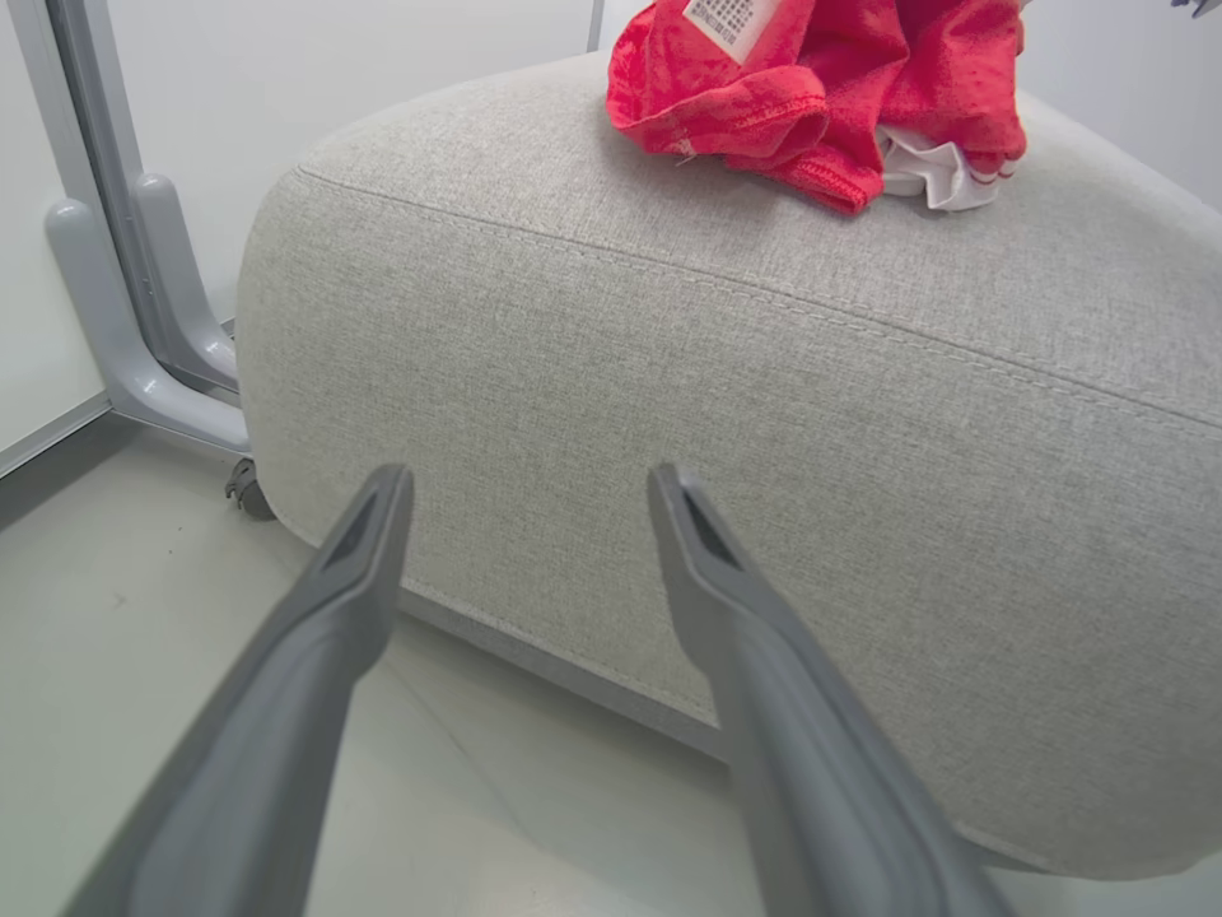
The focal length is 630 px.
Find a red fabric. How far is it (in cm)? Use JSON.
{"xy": [858, 65], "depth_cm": 23.1}
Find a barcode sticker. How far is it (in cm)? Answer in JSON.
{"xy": [733, 36], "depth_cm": 21.9}
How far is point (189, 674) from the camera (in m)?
0.43
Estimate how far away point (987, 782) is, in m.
0.26
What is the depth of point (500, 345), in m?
0.26
